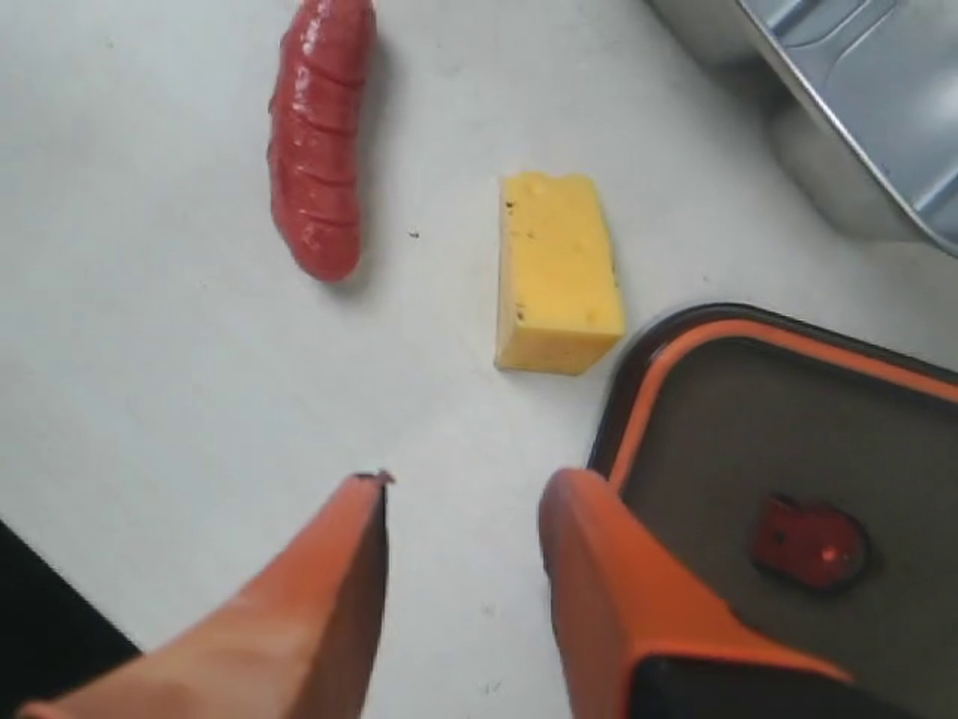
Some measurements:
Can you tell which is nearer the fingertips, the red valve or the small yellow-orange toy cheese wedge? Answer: the small yellow-orange toy cheese wedge
